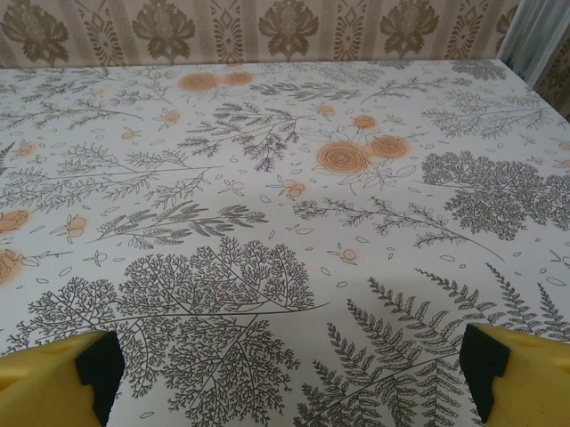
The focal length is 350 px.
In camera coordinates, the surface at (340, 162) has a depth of 26.9 centimetres.
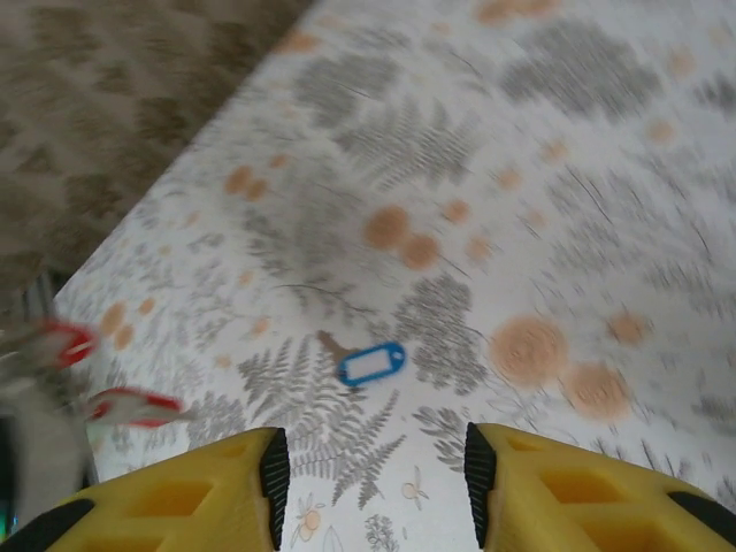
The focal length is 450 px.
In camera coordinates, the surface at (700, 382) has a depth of 21.3 centimetres.
